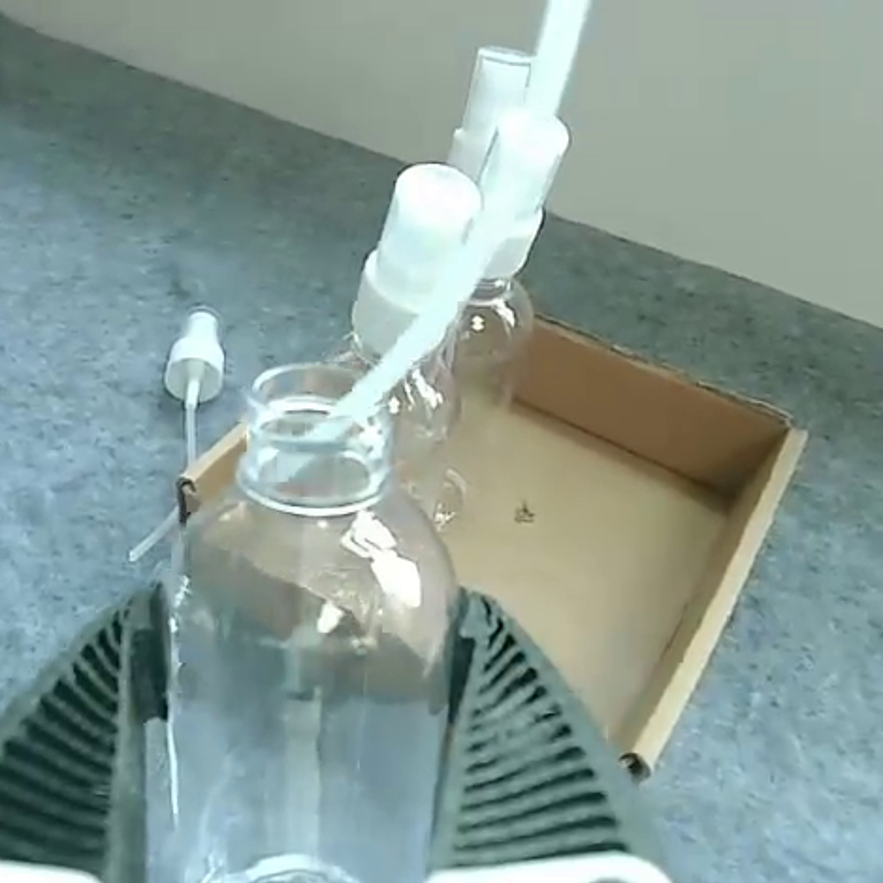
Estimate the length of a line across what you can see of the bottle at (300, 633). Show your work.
Physical size ≈ 3.7 cm
Endpoints: (169, 632), (448, 635)
Size in the image = √((448 − 169)² + (635 − 632)²) = 279 px
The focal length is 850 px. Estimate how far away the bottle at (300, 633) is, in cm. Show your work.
Distance = focal length × physical size / size in the image = 850 × 3.7 / 279 = 11.3 cm
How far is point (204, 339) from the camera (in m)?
0.341
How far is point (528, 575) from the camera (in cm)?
29.0
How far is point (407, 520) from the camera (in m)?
0.107
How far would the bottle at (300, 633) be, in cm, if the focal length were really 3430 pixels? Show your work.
Distance = focal length × physical size / size in the image = 3430 × 3.7 / 279 = 45.5 cm
